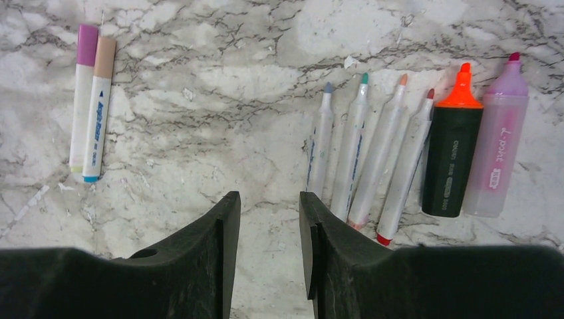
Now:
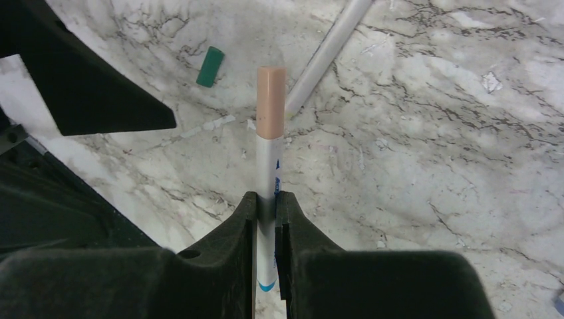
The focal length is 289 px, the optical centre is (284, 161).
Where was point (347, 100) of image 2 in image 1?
[115, 141]
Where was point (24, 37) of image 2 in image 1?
out of view
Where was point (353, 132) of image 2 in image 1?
[130, 162]
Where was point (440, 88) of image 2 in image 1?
[164, 109]
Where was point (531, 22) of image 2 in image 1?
[187, 49]
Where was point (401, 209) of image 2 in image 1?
[186, 205]
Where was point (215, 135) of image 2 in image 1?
[40, 207]
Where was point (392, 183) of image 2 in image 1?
[171, 188]
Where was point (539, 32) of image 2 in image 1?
[195, 54]
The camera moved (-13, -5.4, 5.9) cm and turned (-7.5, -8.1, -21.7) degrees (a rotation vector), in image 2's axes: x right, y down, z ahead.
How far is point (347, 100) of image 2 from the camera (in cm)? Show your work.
In image 1: (115, 141)
Lens distortion: small
Corrected for the turn = (115, 141) rotated by (7.5, 8.1, 21.7) degrees = (186, 54)
Shift in x = 186 - 347 = -161 px
Pixels from centre = 186 - 284 = -98 px
Depth = (focal length * move right - pixels from centre * move ahead) / shift = (289 * (-13) - (-98) * 5.9) / (-161) = (-3757 - (-578.2)) / (-161) = -3178.8 / (-161) = 19.7 cm
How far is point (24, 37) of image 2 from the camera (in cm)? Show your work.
In image 1: out of view, so can't triangulate
Depth: about 15.3 cm
